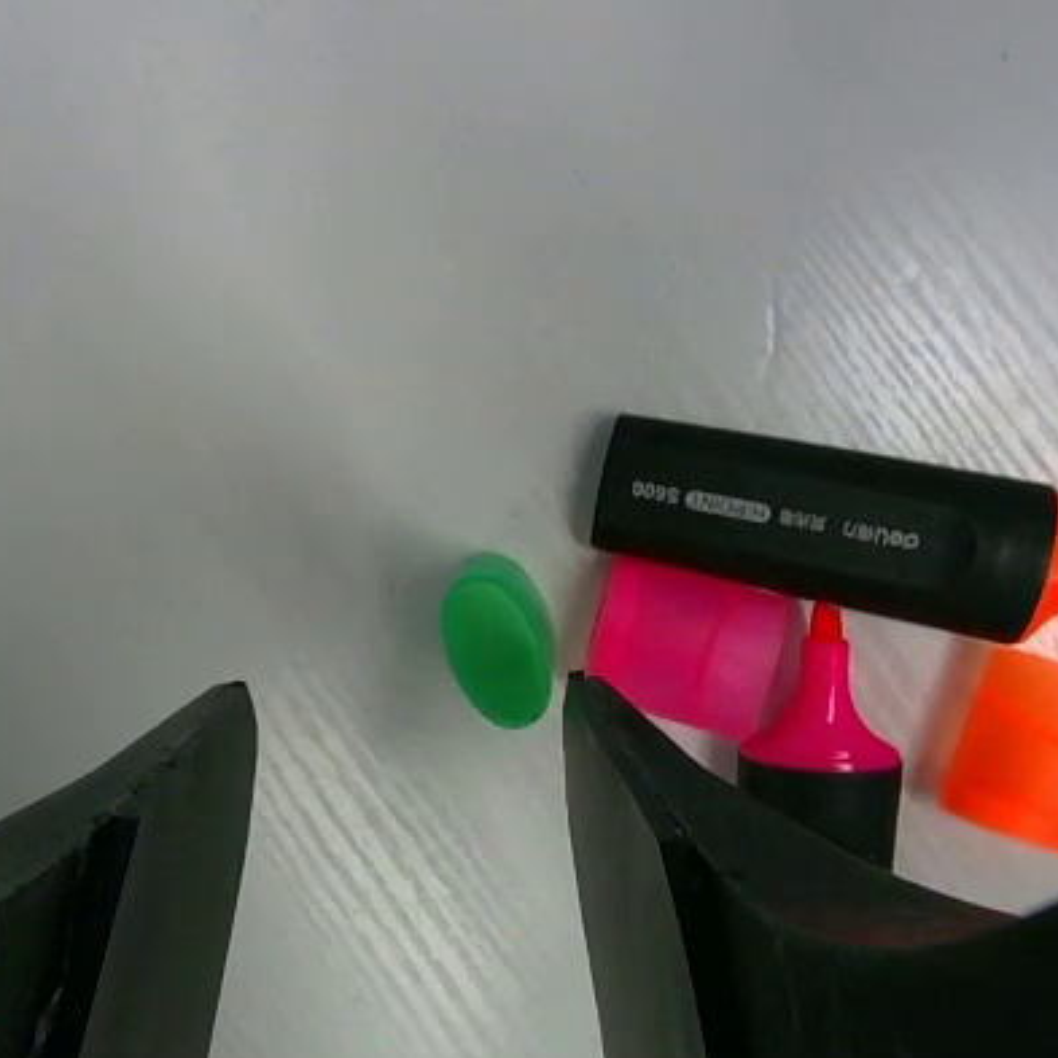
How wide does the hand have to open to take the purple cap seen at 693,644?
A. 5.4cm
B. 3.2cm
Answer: B
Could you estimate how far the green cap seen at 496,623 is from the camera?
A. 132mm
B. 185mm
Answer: B
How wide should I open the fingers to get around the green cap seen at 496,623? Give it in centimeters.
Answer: 1.9cm
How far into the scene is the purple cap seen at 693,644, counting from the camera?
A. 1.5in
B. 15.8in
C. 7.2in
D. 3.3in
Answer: C
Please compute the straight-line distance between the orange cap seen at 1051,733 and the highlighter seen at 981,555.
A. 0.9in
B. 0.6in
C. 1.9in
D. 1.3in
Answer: D
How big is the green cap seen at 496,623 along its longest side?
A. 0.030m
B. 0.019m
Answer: A
